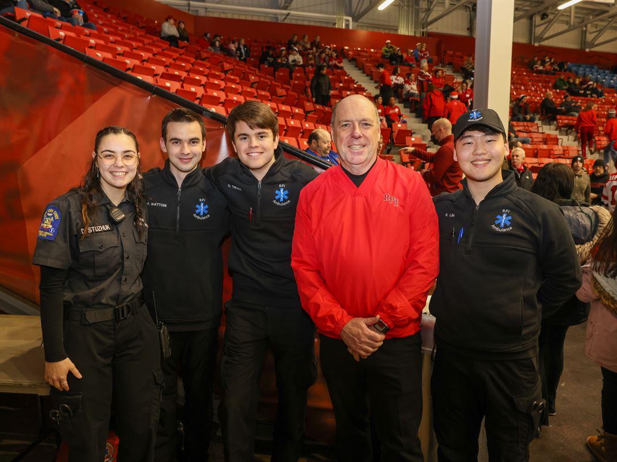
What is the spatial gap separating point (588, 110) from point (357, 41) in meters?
9.91

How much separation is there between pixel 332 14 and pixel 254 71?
9630mm

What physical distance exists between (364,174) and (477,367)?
883 mm

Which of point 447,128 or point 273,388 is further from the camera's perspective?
point 447,128

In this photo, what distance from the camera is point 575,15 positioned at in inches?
883

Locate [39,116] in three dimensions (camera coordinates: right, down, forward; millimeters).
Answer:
(-1683, -713, 2757)

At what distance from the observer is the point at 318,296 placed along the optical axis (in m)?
1.75

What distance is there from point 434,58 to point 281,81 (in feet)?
32.9

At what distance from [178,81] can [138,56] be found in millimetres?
950

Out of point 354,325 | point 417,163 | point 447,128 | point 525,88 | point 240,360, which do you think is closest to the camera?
point 354,325

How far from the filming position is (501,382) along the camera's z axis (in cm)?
169

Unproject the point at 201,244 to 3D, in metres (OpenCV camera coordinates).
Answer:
(-0.51, 0.06, 2.09)

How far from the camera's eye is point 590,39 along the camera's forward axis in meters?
23.2

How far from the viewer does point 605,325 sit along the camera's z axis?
227cm

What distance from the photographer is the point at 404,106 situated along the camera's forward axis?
42.9ft

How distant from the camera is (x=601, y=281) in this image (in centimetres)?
222

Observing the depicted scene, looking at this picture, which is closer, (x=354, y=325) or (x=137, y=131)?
(x=354, y=325)

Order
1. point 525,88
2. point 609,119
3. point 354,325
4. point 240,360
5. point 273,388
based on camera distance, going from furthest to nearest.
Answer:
point 525,88, point 609,119, point 273,388, point 240,360, point 354,325

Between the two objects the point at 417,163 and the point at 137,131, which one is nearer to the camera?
the point at 137,131

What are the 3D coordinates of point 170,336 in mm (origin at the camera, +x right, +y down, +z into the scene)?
(-657, 504, 2107)

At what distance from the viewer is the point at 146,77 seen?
6463 mm

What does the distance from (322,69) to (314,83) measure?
1.83 feet

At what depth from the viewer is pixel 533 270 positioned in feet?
5.56
